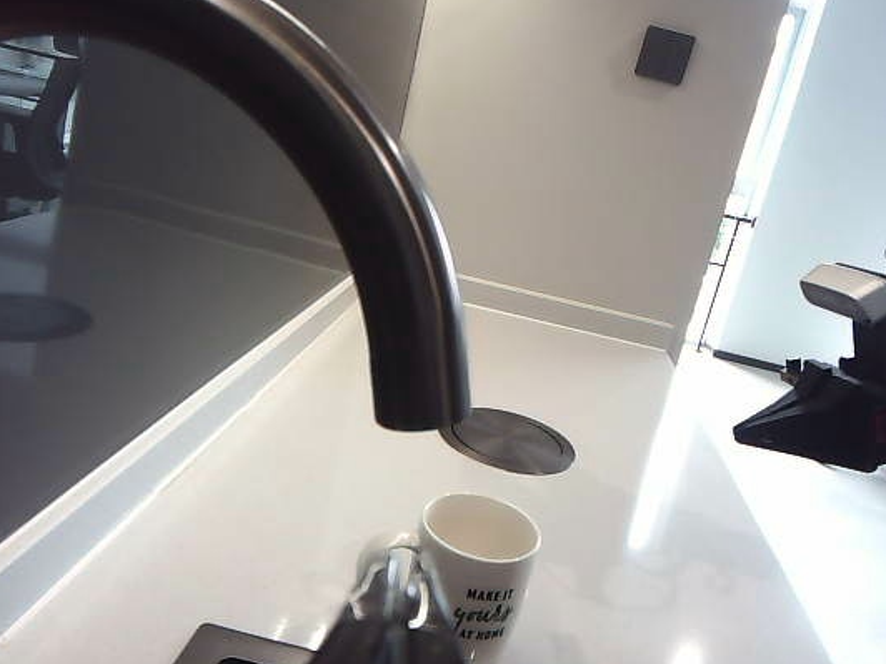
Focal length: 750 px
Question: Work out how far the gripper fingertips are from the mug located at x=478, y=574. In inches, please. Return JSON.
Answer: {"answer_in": 17.2}

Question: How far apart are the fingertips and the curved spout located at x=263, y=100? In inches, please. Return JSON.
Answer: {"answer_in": 4.3}

